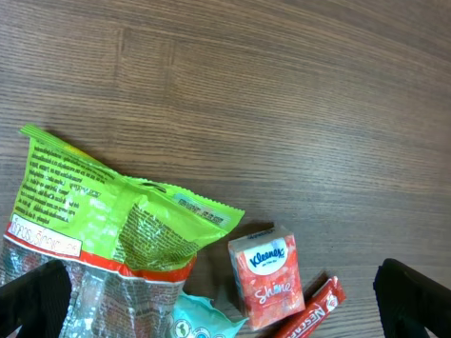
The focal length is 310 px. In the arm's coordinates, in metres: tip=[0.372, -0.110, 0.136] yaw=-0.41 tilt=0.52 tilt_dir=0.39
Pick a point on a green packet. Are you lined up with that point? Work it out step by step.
Green packet: at (125, 224)
Going straight down, the gripper lands at: (159, 205)
Error right in the image ≈ -0.021 m
Error up in the image ≈ -0.009 m
Image right, in the arm's axes = (cos(yaw), sin(yaw)) = (cos(-0.41), sin(-0.41)) = (0.917, -0.399)
Image up, in the arm's axes = (-sin(yaw), cos(yaw)) = (0.399, 0.917)
Move = error right × image right + error up × image up = -0.021 × (0.917, -0.399) + (-0.009) × (0.399, 0.917) = (-0.023, 0.000) m
Goal = tip + move = (0.372, -0.110) + (-0.023, 0.000) = (0.349, -0.110) m
Length of the move = √((-0.023)² + 0.000²) = 0.023 m
Lined up (within 0.02 m)? 0.023 ≥ 0.02, so no
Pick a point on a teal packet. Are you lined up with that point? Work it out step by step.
Teal packet: at (199, 322)
Going straight down, the gripper lands at: (159, 205)
Error right in the image ≈ 0.031 m
Error up in the image ≈ -0.094 m
Image right, in the arm's axes = (cos(yaw), sin(yaw)) = (cos(-0.41), sin(-0.41)) = (0.917, -0.399)
Image up, in the arm's axes = (-sin(yaw), cos(yaw)) = (0.399, 0.917)
Move = error right × image right + error up × image up = 0.031 × (0.917, -0.399) + (-0.094) × (0.399, 0.917) = (-0.009, -0.099) m
Goal = tip + move = (0.372, -0.110) + (-0.009, -0.099) = (0.363, -0.209) m
Length of the move = √((-0.009)² + (-0.099)²) = 0.099 m
Lined up (within 0.02 m)? 0.099 ≥ 0.02, so no
